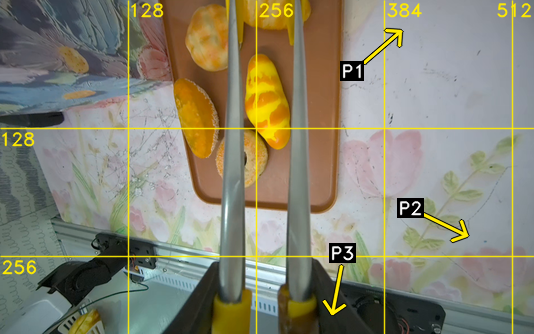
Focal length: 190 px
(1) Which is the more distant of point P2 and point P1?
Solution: Point P2.
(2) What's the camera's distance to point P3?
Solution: Approximately 6.9 centimetres.
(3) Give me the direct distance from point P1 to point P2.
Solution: Approximately 28.3 centimetres.
